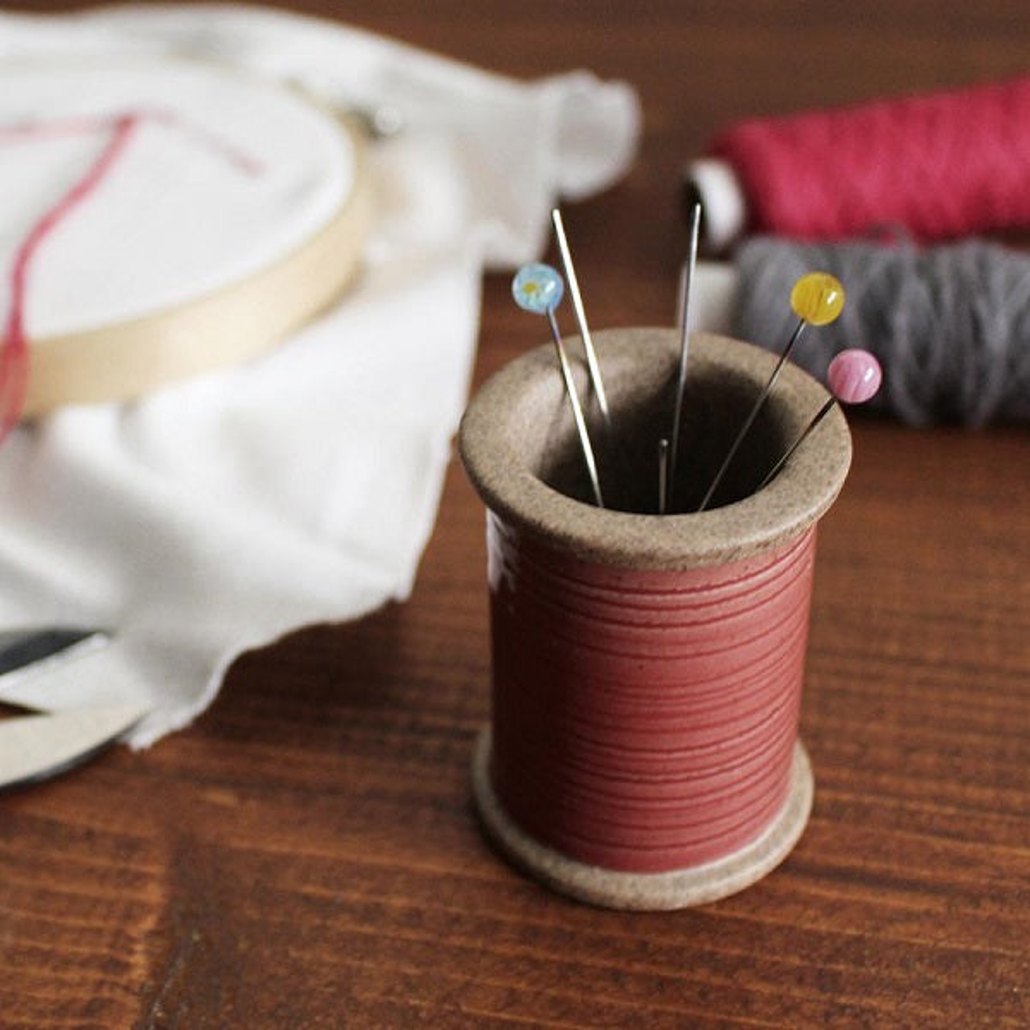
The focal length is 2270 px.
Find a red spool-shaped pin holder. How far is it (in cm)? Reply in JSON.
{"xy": [651, 624], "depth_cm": 25.0}
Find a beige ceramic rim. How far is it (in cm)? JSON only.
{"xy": [649, 534], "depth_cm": 24.1}
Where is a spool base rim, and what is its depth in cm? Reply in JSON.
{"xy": [644, 884], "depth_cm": 27.0}
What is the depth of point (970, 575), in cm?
32.0
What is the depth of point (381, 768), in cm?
29.1
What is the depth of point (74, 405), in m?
0.34
